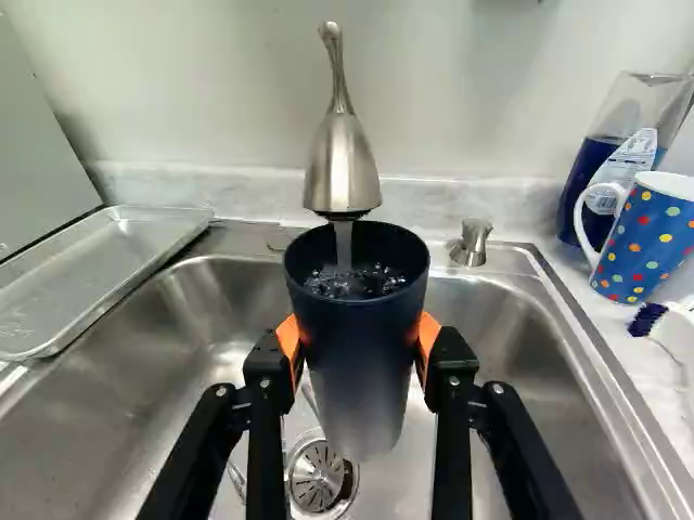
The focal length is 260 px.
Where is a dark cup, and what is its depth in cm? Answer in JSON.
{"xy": [360, 341], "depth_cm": 12.3}
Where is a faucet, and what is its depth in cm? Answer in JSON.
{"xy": [468, 251], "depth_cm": 38.6}
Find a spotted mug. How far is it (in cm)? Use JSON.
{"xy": [648, 243], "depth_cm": 27.3}
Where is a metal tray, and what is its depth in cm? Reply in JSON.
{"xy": [66, 281], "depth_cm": 35.0}
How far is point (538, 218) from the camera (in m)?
0.429
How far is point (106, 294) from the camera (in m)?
0.300
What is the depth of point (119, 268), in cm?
37.5
